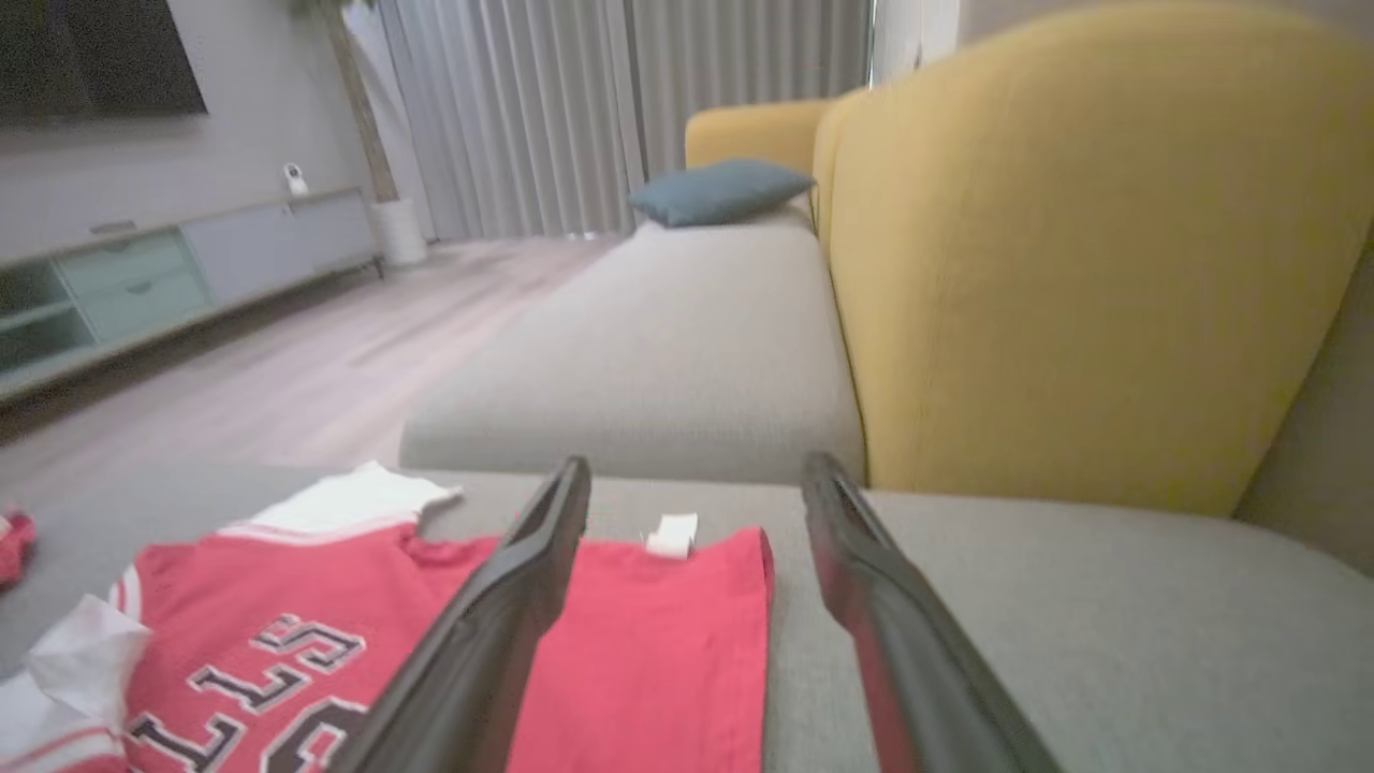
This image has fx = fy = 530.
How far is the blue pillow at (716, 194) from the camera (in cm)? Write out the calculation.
Actual size ~ 50.6 cm
Edges: (641, 211), (804, 175)
Apparent size = sqrt((804 - 641)**2 + (211 - 175)**2) = 167 px
Distance from the camera = focal length * actual size / apparent size = 530 * 50.6 / 167 = 160.6 cm
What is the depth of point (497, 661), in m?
0.069
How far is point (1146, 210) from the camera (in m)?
0.336
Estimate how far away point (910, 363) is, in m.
0.456
